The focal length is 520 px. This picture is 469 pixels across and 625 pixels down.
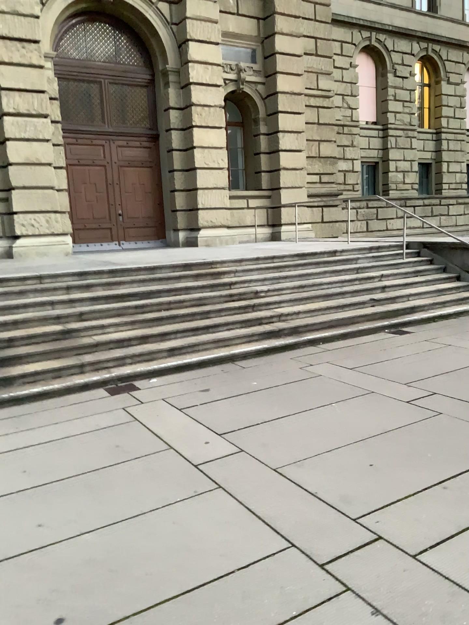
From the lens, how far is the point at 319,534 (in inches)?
106

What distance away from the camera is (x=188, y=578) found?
7.87 feet

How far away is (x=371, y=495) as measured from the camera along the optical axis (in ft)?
9.99

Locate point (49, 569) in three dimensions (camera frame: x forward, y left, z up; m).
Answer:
(2.54, 0.90, -1.29)

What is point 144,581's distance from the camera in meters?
2.40

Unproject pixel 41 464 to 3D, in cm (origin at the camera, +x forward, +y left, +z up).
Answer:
(374, 138, -114)

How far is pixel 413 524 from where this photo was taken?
2727mm

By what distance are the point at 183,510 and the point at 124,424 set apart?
1.59 m

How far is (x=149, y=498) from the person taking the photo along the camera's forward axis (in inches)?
124

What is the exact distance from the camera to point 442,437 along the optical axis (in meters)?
3.84

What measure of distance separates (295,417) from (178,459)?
3.83 ft

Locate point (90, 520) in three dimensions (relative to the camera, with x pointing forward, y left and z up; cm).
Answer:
(294, 81, -122)

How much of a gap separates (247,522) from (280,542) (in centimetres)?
26

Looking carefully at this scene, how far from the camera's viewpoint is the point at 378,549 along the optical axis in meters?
2.54

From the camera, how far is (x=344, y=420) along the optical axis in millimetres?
4273
